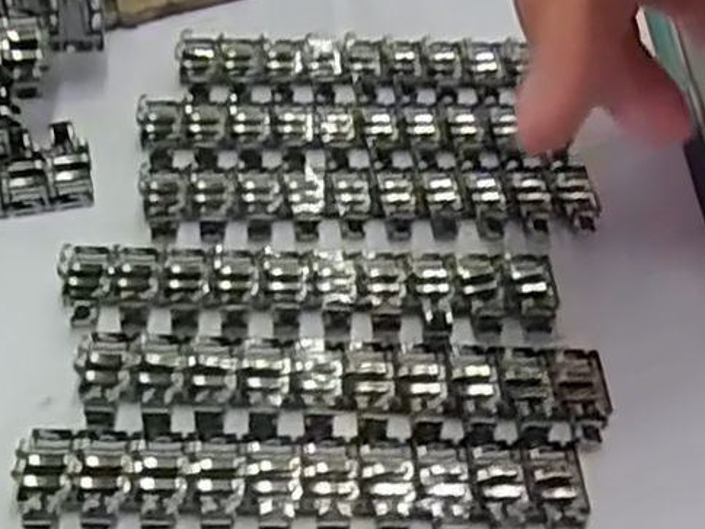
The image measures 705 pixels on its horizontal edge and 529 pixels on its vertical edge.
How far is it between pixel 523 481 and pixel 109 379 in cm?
8.7

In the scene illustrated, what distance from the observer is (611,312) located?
0.255 metres

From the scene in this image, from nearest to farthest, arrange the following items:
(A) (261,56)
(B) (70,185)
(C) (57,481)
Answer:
1. (C) (57,481)
2. (B) (70,185)
3. (A) (261,56)

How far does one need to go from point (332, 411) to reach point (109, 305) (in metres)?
0.055

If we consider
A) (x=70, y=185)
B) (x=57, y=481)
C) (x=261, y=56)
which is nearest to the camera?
(x=57, y=481)

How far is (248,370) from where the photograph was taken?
21.5 centimetres

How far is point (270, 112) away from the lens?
0.883 feet

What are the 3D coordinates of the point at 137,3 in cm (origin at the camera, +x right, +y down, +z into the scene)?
(-6.2, -7.4, 29.3)

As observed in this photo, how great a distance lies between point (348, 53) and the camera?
0.924 feet

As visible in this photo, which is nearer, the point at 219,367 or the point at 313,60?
the point at 219,367

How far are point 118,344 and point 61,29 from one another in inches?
3.72

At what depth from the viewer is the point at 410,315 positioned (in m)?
0.228

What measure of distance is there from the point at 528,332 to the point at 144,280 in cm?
8.6

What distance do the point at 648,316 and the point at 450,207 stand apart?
55mm

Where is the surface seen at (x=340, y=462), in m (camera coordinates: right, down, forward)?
(-0.003, 0.040, 0.206)

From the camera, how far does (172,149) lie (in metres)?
0.257

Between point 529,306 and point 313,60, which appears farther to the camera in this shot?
point 313,60

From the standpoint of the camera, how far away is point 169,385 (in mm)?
212

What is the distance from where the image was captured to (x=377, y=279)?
234 mm

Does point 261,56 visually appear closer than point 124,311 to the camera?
No

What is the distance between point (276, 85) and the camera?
27.5 centimetres

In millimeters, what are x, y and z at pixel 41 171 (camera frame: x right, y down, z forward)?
(-75, -22, 245)

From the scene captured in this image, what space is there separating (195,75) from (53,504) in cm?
12.8
